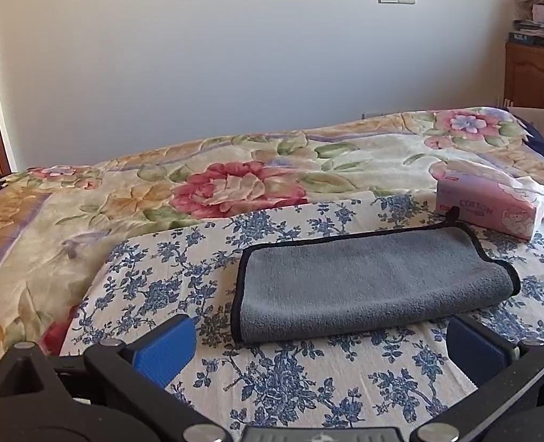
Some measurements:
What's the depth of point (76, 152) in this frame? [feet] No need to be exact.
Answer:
6 ft
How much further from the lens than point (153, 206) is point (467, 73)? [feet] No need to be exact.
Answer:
3 ft
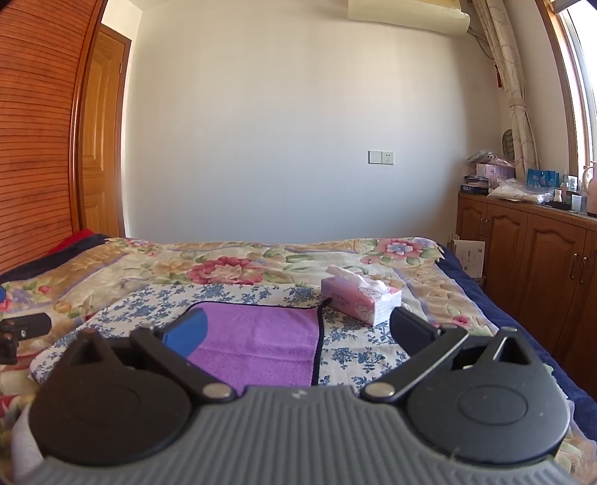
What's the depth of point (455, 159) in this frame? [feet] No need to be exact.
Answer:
5 ft
